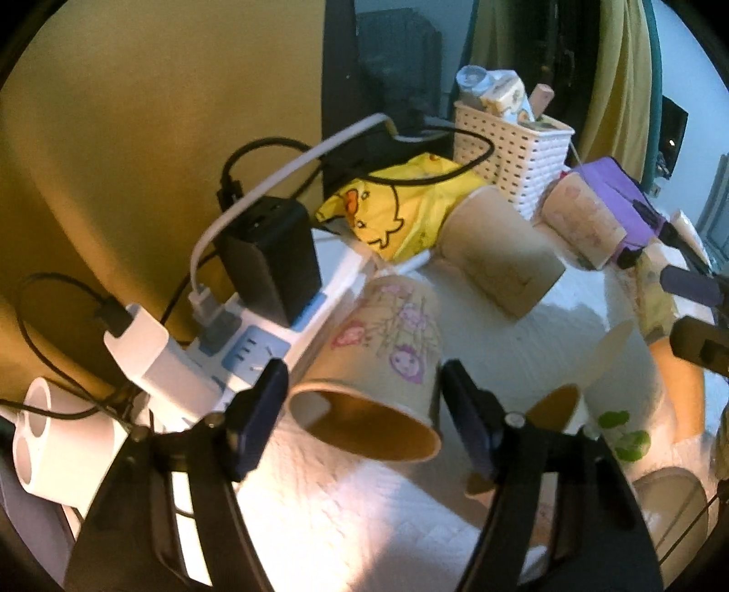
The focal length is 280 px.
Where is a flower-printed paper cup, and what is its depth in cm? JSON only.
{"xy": [387, 360], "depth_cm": 10.1}
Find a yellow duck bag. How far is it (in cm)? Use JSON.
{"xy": [401, 210], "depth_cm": 17.3}
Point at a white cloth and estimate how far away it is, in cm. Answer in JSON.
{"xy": [346, 501], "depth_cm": 11.6}
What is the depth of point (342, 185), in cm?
20.0
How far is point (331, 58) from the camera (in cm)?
15.0
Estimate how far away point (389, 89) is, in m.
0.22
